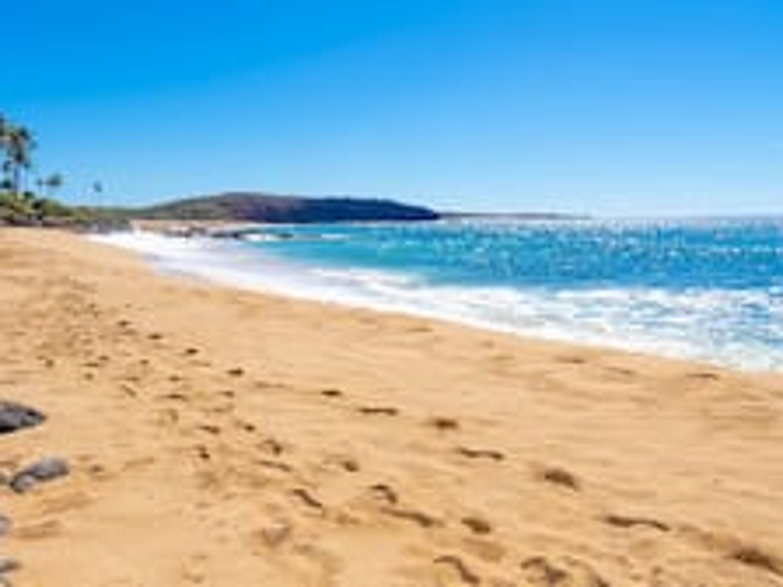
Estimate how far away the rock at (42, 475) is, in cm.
471.7
